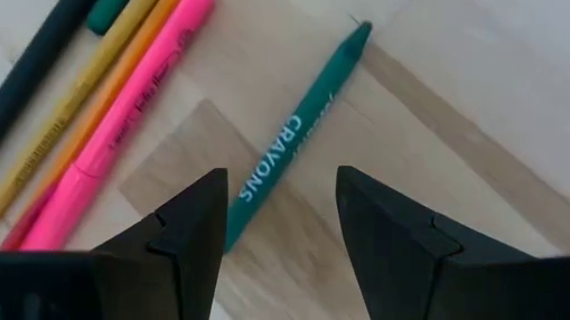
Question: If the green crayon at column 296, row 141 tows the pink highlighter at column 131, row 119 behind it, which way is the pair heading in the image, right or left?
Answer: right

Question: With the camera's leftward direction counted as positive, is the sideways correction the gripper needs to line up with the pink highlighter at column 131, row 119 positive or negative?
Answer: positive

